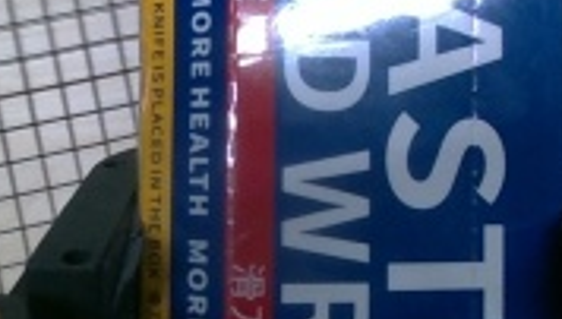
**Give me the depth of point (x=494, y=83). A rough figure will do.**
approx. 3 in

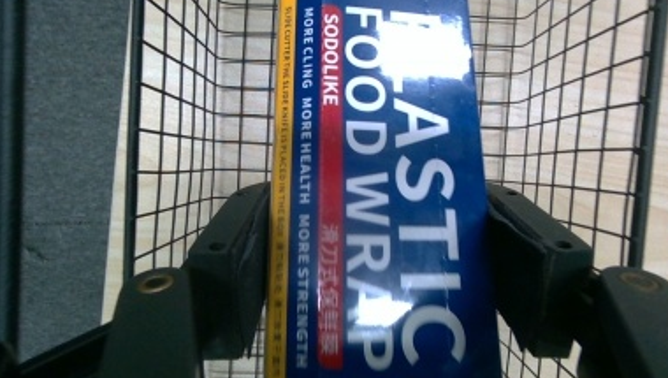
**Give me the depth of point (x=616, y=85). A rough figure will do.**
approx. 7 in

